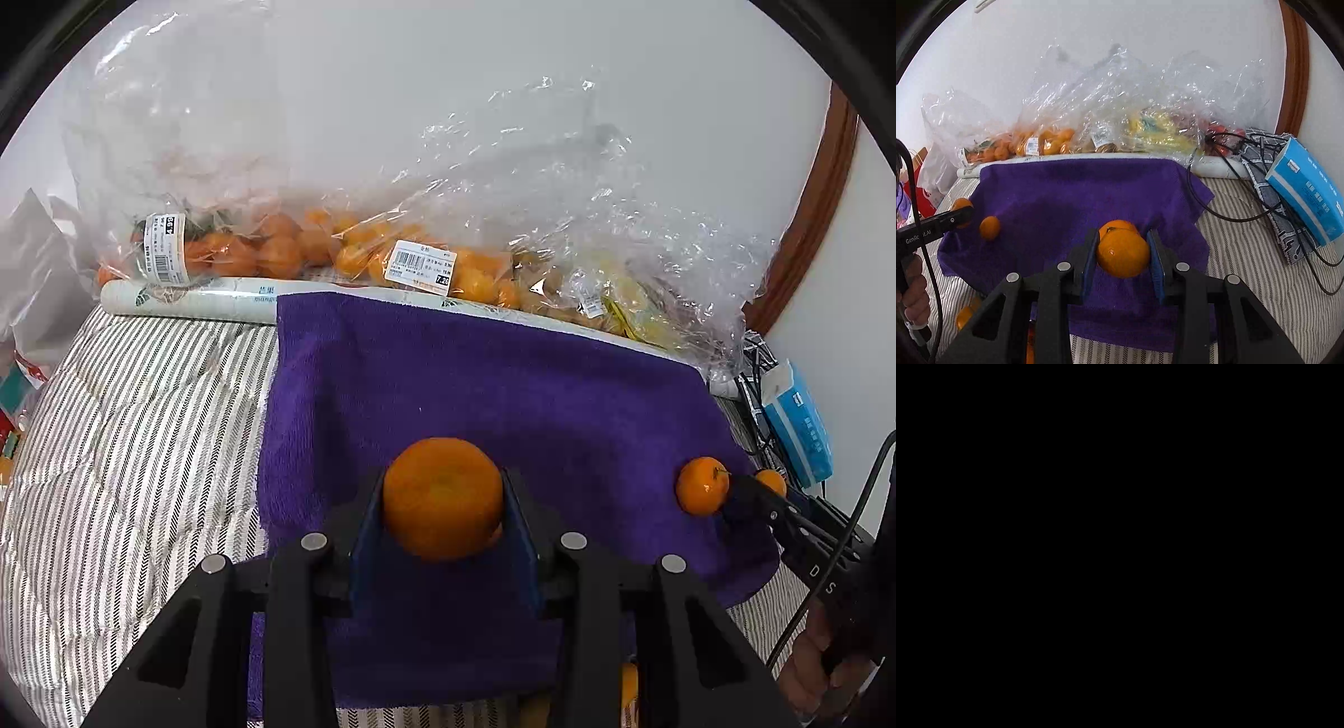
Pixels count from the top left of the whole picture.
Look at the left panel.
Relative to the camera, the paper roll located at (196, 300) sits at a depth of twenty centimetres.
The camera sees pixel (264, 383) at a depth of twenty centimetres.
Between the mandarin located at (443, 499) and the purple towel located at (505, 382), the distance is fifteen centimetres.
